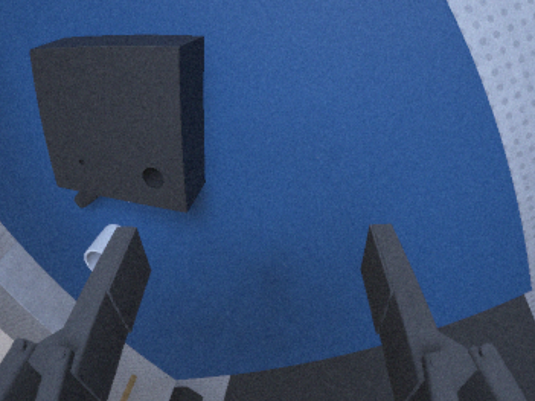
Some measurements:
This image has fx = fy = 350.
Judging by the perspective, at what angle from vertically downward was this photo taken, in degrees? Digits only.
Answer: 36
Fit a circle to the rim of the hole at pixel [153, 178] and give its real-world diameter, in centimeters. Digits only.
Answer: 1.8
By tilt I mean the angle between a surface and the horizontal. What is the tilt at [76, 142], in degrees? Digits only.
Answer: 0
